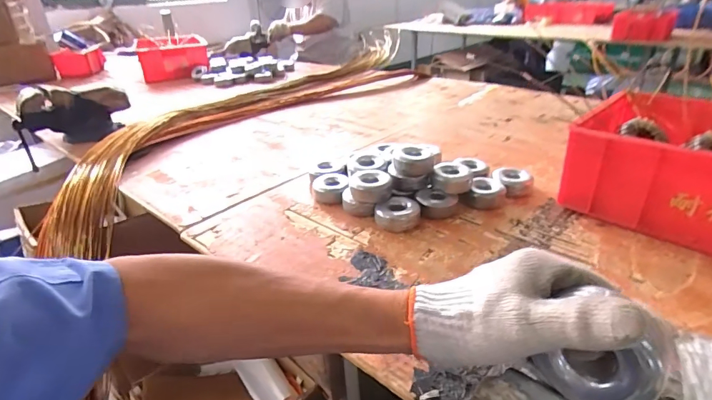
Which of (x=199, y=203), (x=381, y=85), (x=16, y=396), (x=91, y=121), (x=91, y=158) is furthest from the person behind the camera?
(x=381, y=85)

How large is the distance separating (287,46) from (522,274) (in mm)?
2372

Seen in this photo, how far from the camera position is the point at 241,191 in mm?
842

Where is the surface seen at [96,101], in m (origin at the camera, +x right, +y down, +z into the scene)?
(-0.745, -0.284, 1.188)

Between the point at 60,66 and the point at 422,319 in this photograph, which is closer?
the point at 422,319

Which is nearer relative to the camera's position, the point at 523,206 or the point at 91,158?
the point at 523,206

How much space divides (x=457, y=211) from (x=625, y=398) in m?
0.470

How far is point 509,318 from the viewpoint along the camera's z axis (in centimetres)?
25.0

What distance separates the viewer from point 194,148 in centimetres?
109.1

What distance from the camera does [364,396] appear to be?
3.282 ft

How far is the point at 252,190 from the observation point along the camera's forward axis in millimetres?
845

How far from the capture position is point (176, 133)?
1149 mm

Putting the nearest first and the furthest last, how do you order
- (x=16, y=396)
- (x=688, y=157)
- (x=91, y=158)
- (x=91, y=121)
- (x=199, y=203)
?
(x=16, y=396) → (x=688, y=157) → (x=199, y=203) → (x=91, y=158) → (x=91, y=121)

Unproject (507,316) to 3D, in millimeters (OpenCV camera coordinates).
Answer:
(92, 71, 251)

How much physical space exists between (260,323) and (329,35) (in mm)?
2078

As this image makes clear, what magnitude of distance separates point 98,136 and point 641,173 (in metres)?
1.319

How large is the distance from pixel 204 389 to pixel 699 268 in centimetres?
98.2

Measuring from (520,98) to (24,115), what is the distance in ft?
4.577

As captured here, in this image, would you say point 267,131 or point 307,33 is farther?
point 307,33

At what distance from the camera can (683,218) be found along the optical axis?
1.929ft

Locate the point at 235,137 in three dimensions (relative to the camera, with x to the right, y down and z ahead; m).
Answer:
(-0.333, -0.173, 1.147)

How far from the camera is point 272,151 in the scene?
1034 mm

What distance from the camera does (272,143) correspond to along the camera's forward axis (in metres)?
1.076
